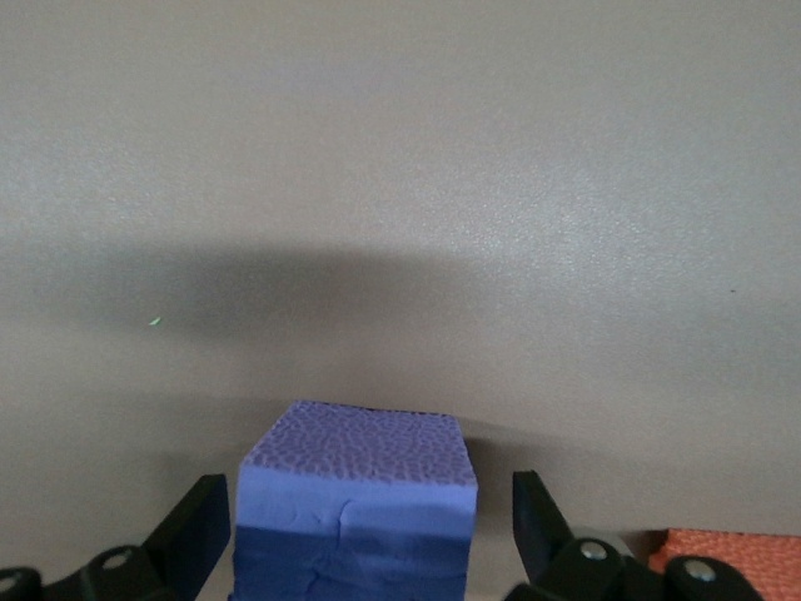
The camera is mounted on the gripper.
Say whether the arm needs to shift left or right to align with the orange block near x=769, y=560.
Right
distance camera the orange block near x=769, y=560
16.5 cm
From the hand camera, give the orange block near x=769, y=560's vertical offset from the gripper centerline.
Down by 2.9 cm
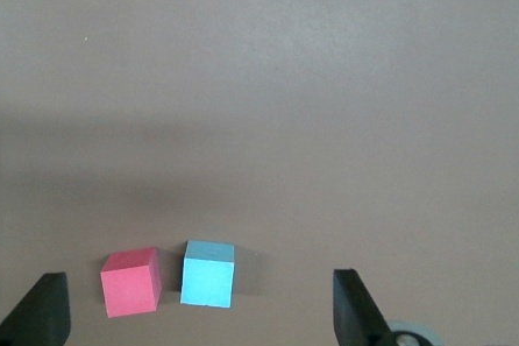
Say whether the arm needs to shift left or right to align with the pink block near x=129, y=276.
Left
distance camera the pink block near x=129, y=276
54.3 cm
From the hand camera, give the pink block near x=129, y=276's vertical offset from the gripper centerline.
Down by 18.1 cm
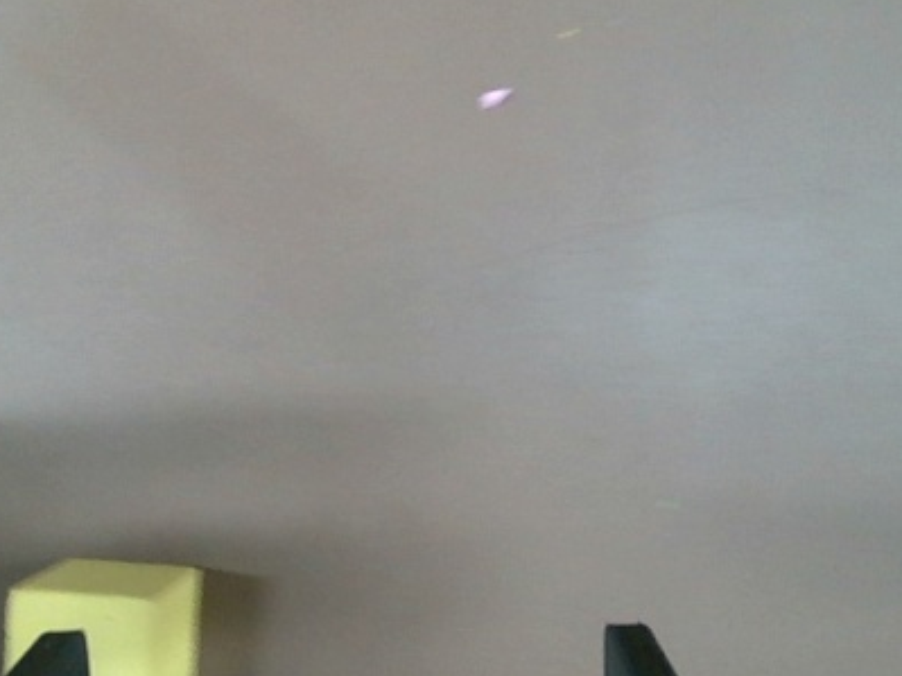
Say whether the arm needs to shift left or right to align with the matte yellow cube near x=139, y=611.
Left
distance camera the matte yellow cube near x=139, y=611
35.3 cm
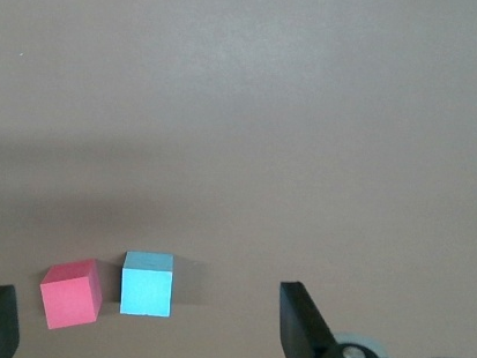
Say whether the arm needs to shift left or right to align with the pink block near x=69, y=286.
Left
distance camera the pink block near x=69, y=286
54.4 cm
